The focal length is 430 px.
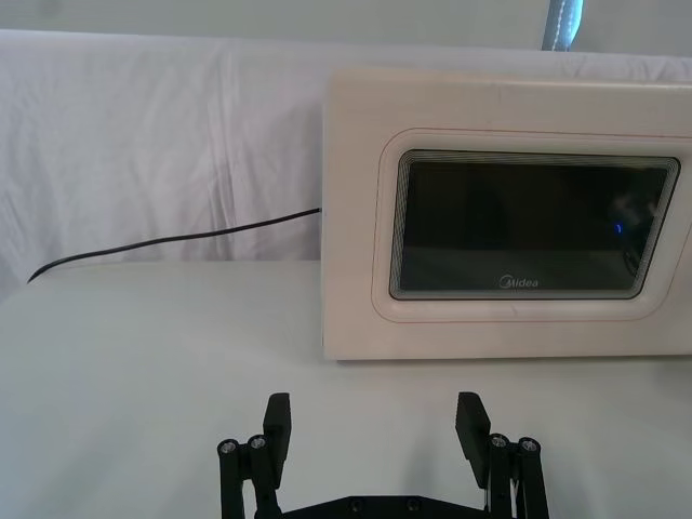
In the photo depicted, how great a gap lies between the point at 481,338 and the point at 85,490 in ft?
1.057

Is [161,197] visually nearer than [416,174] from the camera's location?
No

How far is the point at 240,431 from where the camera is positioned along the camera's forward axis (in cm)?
33.4

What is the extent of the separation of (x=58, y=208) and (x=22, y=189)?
0.053 meters

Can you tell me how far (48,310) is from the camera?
49.0cm

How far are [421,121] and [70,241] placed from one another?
598 millimetres

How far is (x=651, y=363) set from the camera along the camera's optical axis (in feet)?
1.342

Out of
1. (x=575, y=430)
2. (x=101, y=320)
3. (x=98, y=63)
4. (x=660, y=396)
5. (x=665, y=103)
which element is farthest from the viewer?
(x=98, y=63)

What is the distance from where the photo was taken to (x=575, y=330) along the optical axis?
1.253ft

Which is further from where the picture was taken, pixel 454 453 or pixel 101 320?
pixel 101 320

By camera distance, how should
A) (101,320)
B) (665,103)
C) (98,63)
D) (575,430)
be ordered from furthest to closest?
(98,63) > (101,320) > (575,430) > (665,103)

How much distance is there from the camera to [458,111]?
11.84 inches

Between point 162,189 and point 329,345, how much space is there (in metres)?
0.422

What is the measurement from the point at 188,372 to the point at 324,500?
18.6cm

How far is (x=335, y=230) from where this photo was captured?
32.9 centimetres

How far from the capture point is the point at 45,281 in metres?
0.555

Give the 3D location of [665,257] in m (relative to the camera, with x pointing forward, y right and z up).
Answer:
(0.362, 0.270, 0.002)

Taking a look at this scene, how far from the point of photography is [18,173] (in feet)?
2.014

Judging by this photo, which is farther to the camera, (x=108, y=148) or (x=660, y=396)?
(x=108, y=148)

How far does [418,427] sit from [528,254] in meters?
0.168

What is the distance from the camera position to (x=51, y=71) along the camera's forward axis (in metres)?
0.576

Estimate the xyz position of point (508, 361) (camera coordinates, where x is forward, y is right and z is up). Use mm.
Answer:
(408, 153, -97)

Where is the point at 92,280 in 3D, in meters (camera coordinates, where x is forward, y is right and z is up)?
(0.559, -0.337, -0.026)
